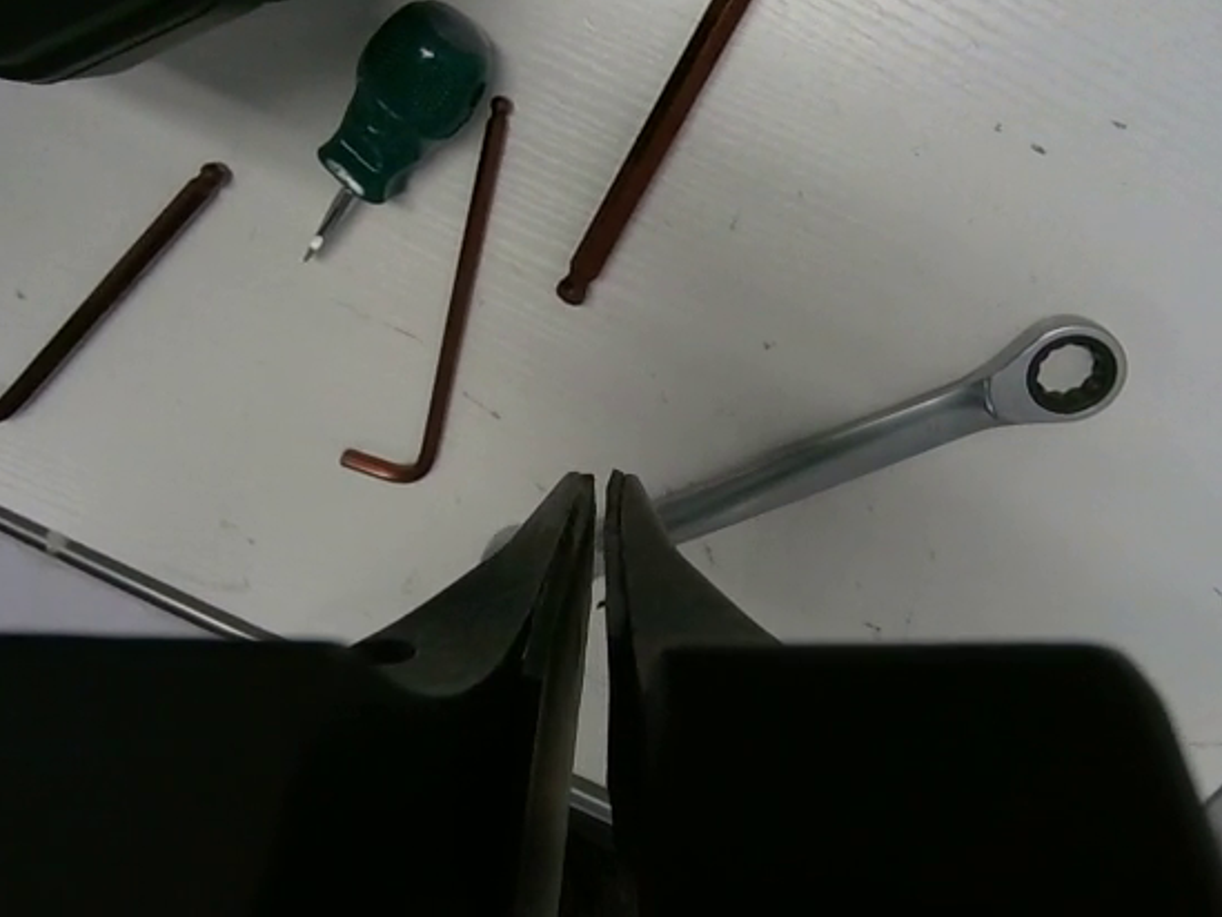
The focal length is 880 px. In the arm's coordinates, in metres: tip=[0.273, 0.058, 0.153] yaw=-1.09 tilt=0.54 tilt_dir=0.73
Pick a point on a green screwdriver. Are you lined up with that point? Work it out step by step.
Green screwdriver: pixel (421, 83)
Spot straight below the gripper: (683, 288)
Error right in the picture ≈ -0.072 m
Error up in the picture ≈ 0.063 m
Picture right, in the arm's axes = (cos(yaw), sin(yaw)) = (cos(-1.09), sin(-1.09)) = (0.462, -0.887)
Picture up, in the arm's axes = (-sin(yaw), cos(yaw)) = (0.887, 0.462)
Move = error right × picture right + error up × picture up = -0.072 × (0.462, -0.887) + 0.063 × (0.887, 0.462) = (0.023, 0.093) m
Goal = tip + move = (0.273, 0.058) + (0.023, 0.093) = (0.296, 0.151) m
Distance to move = √(0.023² + 0.093²) = 0.096 m
Lined up (within 0.02 m)? 0.096 ≥ 0.02, so no
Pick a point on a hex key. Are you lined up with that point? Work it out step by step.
Hex key: pixel (214, 176)
Spot straight below the gripper: (683, 288)
Error right in the picture ≈ -0.157 m
Error up in the picture ≈ 0.031 m
Picture right, in the arm's axes = (cos(yaw), sin(yaw)) = (cos(-1.09), sin(-1.09)) = (0.462, -0.887)
Picture up, in the arm's axes = (-sin(yaw), cos(yaw)) = (0.887, 0.462)
Move = error right × picture right + error up × picture up = -0.157 × (0.462, -0.887) + 0.031 × (0.887, 0.462) = (-0.045, 0.154) m
Goal = tip + move = (0.273, 0.058) + (-0.045, 0.154) = (0.228, 0.212) m
Distance to move = √((-0.045)² + 0.154²) = 0.160 m
Lined up (within 0.02 m)? 0.160 ≥ 0.02, so no
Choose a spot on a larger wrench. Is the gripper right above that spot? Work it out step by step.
Larger wrench: pixel (1000, 395)
Spot straight below the gripper: (683, 288)
Error right in the picture ≈ 0.101 m
Error up in the picture ≈ -0.028 m
Picture right, in the arm's axes = (cos(yaw), sin(yaw)) = (cos(-1.09), sin(-1.09)) = (0.462, -0.887)
Picture up, in the arm's axes = (-sin(yaw), cos(yaw)) = (0.887, 0.462)
Move = error right × picture right + error up × picture up = 0.101 × (0.462, -0.887) + (-0.028) × (0.887, 0.462) = (0.022, -0.103) m
Goal = tip + move = (0.273, 0.058) + (0.022, -0.103) = (0.295, -0.045) m
Distance to move = √(0.022² + (-0.103)²) = 0.105 m
Lined up (within 0.02 m)? 0.105 ≥ 0.02, so no
